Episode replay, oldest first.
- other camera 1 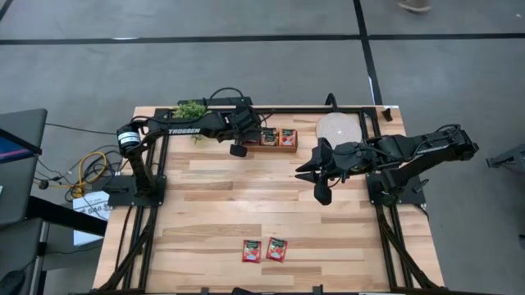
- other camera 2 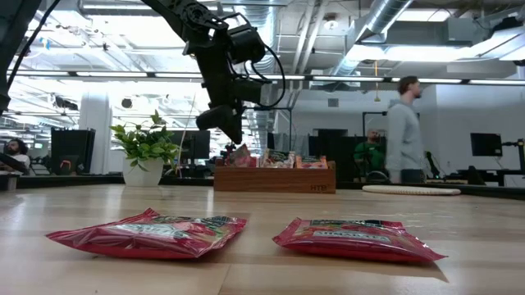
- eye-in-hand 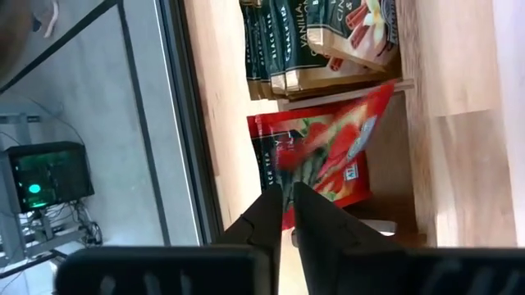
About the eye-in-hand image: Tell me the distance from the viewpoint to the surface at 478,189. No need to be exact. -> 15 cm
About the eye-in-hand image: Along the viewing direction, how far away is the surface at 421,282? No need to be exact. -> 4 cm
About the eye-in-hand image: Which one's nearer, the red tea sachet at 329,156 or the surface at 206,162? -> The red tea sachet at 329,156
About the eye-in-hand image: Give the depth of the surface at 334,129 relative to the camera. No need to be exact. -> 14 cm
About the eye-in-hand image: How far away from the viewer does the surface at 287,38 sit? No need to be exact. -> 14 cm
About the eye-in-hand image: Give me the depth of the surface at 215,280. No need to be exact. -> 4 cm
